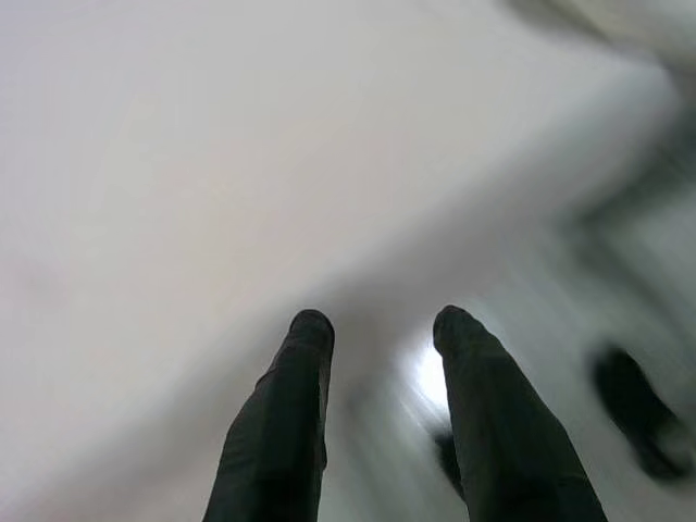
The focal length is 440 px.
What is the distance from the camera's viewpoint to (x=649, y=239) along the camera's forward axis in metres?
0.809

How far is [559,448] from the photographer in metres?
0.063

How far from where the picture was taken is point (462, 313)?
0.319 feet

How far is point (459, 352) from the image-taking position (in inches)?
3.31

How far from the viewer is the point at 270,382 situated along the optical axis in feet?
0.241

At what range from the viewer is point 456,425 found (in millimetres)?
80

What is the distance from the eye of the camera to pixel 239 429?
0.067 meters

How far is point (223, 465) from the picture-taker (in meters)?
0.064
